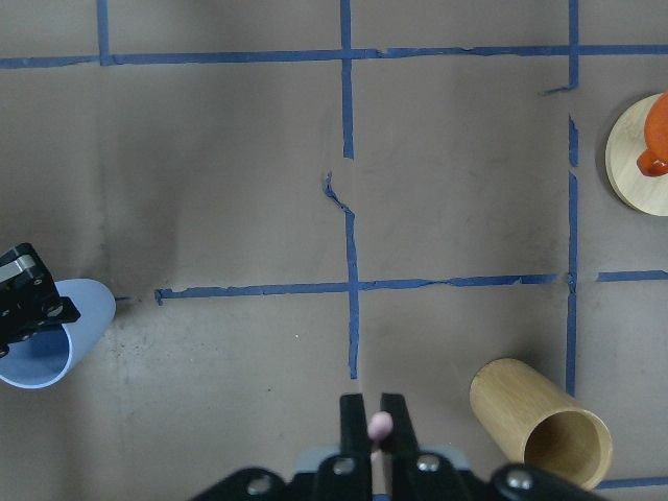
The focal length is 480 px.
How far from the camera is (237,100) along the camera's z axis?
1.593 ft

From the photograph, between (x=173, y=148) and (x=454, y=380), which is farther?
(x=454, y=380)

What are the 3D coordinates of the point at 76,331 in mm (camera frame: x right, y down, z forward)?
(-211, 67, 385)

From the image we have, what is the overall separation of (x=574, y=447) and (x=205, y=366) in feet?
1.22

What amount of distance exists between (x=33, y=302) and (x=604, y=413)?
563 millimetres

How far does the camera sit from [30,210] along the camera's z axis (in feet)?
1.60

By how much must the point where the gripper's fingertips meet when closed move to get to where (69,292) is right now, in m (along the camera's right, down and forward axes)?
(-0.232, -0.023, 0.234)

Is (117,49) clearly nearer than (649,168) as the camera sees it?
No

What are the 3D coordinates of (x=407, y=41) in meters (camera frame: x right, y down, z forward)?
(0.068, -0.208, 0.486)

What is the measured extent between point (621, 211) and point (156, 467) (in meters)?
0.57

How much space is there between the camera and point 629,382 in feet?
1.74

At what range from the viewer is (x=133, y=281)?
499mm

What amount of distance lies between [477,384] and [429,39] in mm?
361

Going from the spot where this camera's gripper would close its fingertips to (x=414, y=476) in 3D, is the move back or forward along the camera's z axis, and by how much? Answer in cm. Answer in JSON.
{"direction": "back", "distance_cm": 5.0}

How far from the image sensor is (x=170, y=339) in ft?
1.66

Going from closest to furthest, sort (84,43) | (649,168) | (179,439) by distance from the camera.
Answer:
(649,168)
(84,43)
(179,439)

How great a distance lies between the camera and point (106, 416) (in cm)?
51.2

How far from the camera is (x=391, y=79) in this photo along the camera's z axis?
0.49 metres

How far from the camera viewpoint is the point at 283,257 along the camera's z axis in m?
0.50

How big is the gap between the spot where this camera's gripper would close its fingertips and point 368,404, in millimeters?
379

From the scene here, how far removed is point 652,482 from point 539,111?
1.438ft

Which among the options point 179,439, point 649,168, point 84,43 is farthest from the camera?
point 179,439

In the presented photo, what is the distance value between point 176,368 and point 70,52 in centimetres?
33.7

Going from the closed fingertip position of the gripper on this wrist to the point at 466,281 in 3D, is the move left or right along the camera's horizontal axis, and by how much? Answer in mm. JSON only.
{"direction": "right", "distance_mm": 123}

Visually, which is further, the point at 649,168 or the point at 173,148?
the point at 173,148

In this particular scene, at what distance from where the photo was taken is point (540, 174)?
505 millimetres

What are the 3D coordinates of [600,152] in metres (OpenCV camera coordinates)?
(0.273, -0.099, 0.505)
